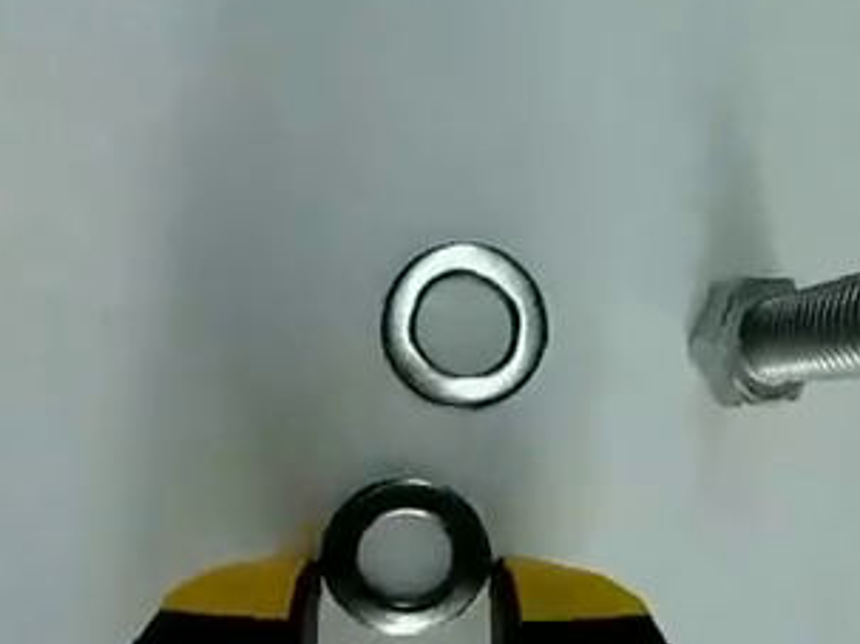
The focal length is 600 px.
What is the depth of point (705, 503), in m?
0.122
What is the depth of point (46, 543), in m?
0.124
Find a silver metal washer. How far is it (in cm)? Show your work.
Pixel: (483, 262)
Opposite edges: (384, 326), (546, 326)
Apparent size = 546 - 384 = 162 px
Physical size ≈ 3.5 cm
Distance = focal length * physical size / apparent size = 600 * 3.5 / 162 = 13.0 cm
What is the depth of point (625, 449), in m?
0.124
